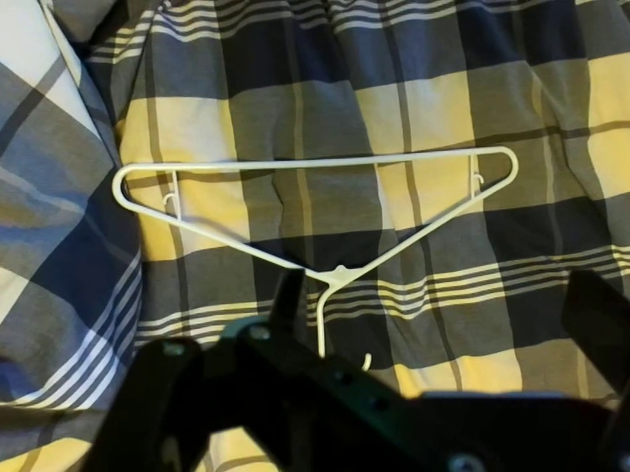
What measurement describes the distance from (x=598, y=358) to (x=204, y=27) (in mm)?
464

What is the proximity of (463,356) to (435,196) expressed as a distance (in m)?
0.181

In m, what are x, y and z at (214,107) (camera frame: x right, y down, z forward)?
(-0.098, -0.126, 0.478)

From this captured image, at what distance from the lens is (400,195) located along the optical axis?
518mm

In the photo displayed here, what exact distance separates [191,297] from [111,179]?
140 mm

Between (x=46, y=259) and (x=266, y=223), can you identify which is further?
(x=266, y=223)

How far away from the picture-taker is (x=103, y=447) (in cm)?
8.3

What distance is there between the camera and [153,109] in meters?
0.461

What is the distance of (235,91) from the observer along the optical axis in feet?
1.576

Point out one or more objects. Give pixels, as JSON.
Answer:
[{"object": "hanger", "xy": [313, 162]}]

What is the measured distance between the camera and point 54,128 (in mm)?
424

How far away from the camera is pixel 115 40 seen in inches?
18.47

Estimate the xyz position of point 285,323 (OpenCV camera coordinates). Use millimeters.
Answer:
(-7, 23, 125)

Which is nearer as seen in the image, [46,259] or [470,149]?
[46,259]

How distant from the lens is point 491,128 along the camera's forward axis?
1.676 feet

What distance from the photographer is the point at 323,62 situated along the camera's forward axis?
0.482m

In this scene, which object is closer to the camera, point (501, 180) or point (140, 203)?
point (140, 203)

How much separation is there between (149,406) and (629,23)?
607 mm
